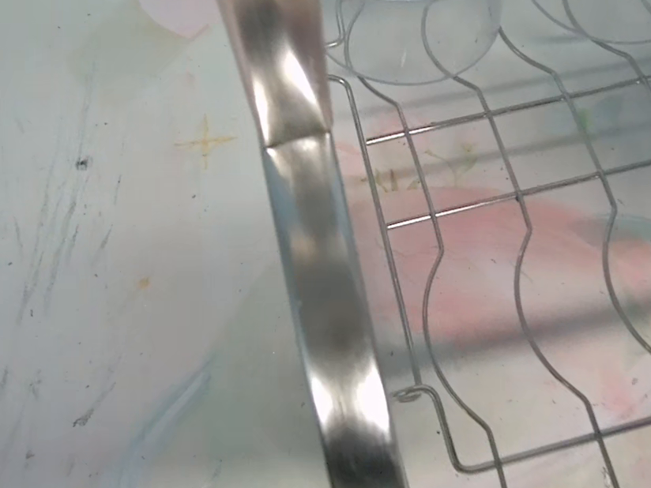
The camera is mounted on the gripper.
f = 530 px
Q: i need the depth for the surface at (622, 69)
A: It's 11.0 in away.
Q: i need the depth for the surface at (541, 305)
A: Maybe 9.0 in.
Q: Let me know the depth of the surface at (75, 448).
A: It's roughly 8.9 in from the lens.
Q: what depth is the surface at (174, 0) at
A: Maybe 13.0 in.
